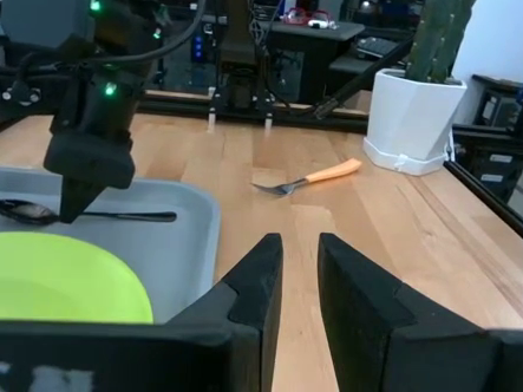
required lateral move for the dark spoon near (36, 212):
Left.
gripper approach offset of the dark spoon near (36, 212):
26 centimetres.
